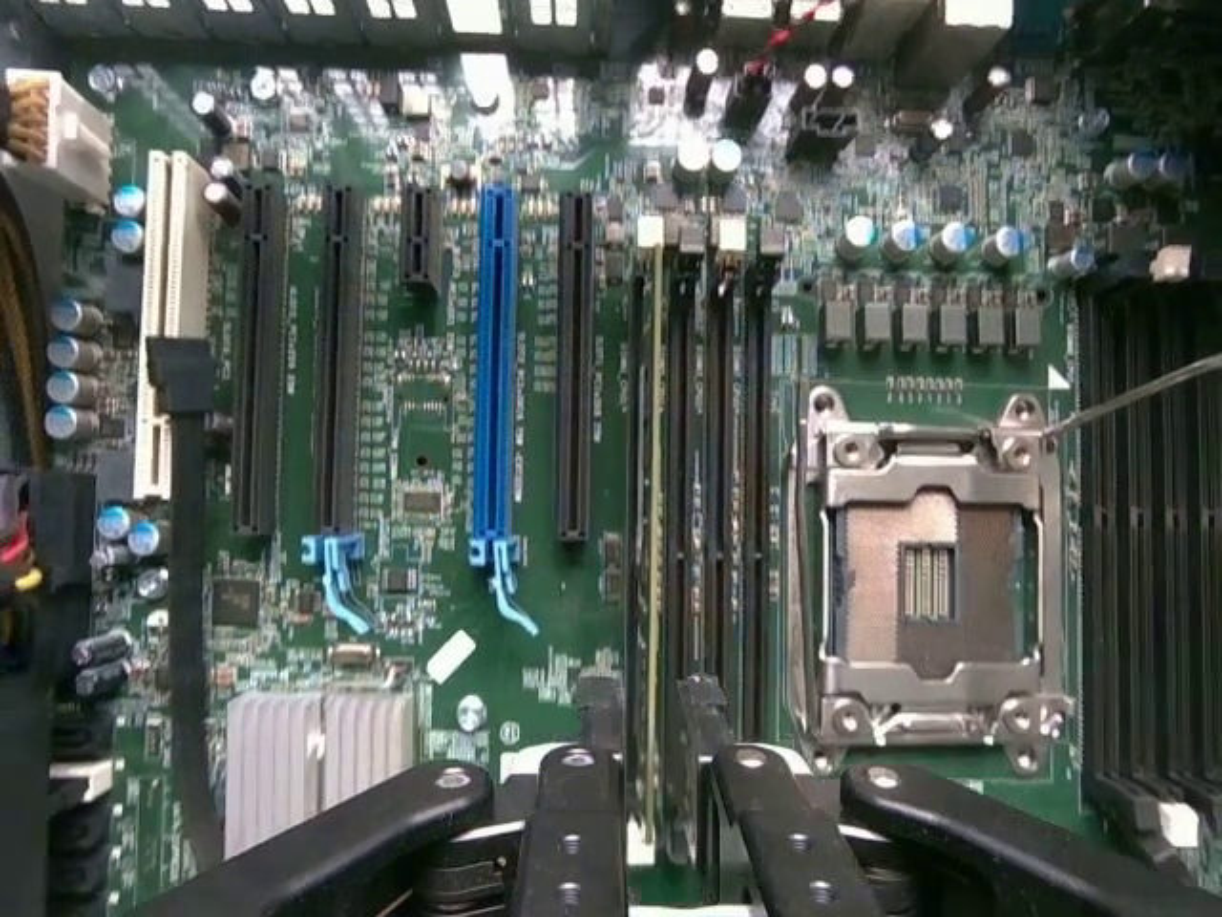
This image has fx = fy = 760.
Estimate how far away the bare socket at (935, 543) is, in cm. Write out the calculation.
True span ≈ 8.3 cm
Opposite edges: (927, 744), (940, 429)
Span in pixels = sqrt((940 - 927)^2 + (744 - 429)^2) = 315 px
Distance from the camera = focal length * true span / span in pixels = 760 * 8.3 / 315 = 20.0 cm
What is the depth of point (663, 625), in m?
0.196
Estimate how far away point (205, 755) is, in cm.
19.0
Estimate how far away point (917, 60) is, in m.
0.198
